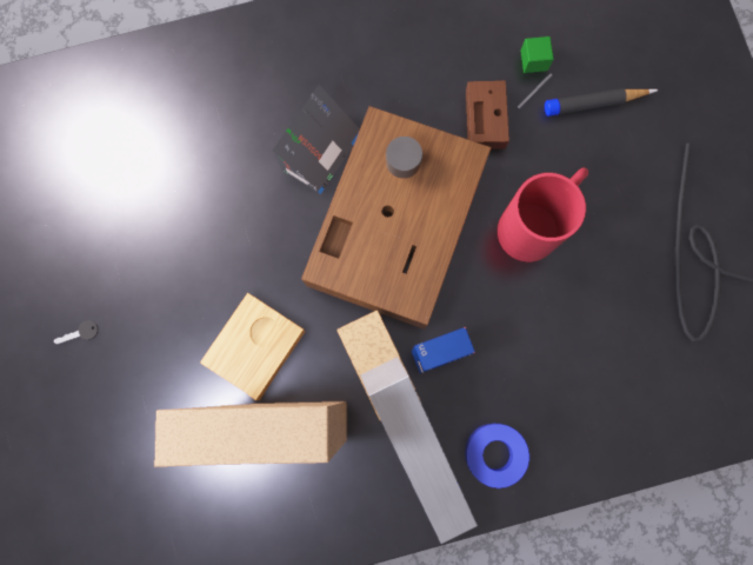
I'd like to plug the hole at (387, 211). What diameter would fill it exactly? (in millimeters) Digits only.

14

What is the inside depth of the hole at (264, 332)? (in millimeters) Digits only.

5

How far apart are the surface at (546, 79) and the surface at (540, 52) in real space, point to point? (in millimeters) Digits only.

34

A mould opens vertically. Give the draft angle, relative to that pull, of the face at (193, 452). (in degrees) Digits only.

90

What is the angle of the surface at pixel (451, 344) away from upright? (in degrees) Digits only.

90

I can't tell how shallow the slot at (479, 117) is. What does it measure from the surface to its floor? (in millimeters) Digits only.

8

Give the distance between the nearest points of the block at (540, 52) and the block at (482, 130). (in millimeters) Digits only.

33

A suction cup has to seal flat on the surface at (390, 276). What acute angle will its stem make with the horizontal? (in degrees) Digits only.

90

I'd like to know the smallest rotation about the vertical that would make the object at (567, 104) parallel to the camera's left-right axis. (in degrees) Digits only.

9

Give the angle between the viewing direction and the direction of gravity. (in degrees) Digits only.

10

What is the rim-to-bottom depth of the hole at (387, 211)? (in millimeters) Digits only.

23

